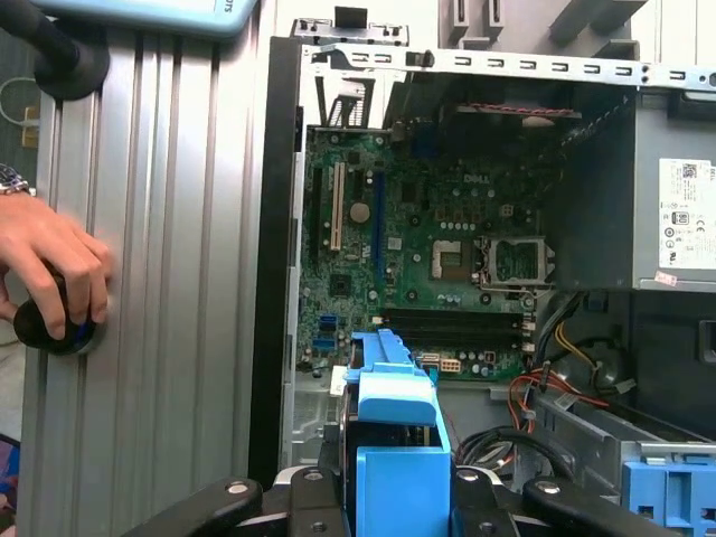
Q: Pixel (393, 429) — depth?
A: 11.8 cm
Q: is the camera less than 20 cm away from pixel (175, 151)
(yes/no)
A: no
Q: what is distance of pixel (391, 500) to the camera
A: 10.5 cm
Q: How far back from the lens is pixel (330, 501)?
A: 9.8 cm
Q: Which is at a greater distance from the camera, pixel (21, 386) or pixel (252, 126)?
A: pixel (21, 386)
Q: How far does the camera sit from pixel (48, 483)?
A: 44.1 cm
